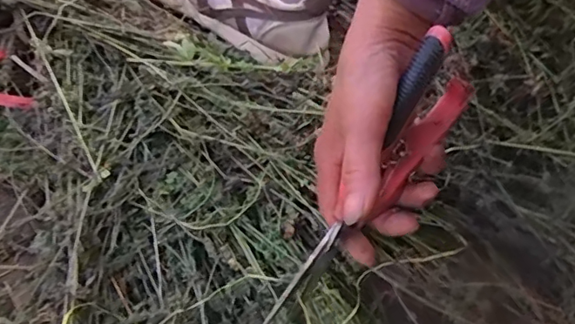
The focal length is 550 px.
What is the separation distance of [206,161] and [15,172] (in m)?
0.16

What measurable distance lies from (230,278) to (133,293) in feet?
0.24

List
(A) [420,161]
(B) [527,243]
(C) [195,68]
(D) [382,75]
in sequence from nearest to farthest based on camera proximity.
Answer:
(D) [382,75], (A) [420,161], (B) [527,243], (C) [195,68]

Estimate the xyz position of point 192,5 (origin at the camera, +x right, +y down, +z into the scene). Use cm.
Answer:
(-8.5, -14.0, 50.1)

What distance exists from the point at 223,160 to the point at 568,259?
10.09 inches

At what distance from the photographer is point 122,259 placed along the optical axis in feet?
1.29

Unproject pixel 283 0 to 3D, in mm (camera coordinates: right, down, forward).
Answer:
(-3, -145, 498)

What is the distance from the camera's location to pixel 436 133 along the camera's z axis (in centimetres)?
35.2

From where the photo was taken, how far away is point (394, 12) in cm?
30.0

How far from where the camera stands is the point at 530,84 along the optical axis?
495 millimetres

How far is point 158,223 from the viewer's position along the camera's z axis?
39.4cm

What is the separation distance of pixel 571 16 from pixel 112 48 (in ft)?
1.32

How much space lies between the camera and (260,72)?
0.44 meters

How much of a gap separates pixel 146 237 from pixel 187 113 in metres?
0.10

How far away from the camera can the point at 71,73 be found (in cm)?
46.6

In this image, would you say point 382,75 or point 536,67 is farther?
point 536,67

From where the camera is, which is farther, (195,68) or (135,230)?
(195,68)

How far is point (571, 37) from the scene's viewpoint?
0.50m

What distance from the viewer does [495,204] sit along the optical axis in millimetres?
384

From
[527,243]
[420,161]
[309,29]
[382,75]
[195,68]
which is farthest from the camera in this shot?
[309,29]

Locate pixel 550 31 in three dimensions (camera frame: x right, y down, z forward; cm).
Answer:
(24.6, -12.2, 51.1)

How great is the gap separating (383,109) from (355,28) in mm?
50

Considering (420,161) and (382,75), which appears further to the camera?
(420,161)
